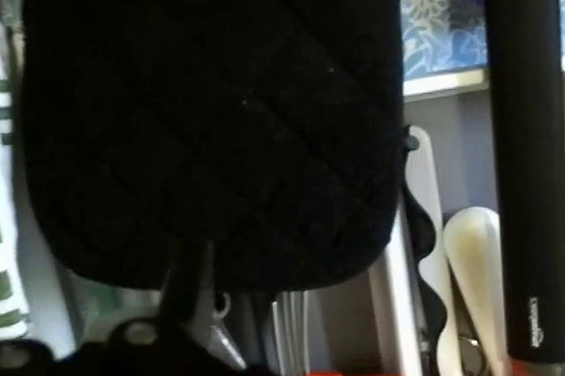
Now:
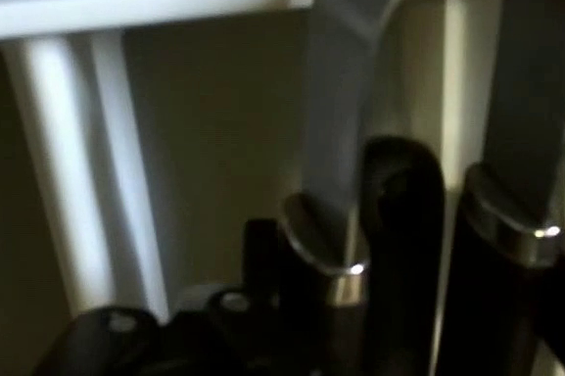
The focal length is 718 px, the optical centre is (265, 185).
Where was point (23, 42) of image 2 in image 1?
out of view
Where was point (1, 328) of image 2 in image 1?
hidden
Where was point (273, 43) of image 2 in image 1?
out of view
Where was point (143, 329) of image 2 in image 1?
on the gripper
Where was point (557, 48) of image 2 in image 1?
out of view
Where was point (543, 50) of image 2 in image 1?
out of view
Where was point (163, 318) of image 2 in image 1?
out of view
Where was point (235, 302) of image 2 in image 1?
on the gripper
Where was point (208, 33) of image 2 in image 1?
out of view
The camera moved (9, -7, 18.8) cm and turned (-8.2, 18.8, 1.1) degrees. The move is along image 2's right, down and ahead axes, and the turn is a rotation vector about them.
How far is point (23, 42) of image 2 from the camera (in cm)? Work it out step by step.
Same point in image 1: out of view, so can't triangulate
Estimated depth ≈ 13.6 cm
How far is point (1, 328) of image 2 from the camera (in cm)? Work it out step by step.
Same point in image 1: hidden, so can't triangulate
Estimated depth ≈ 20.4 cm
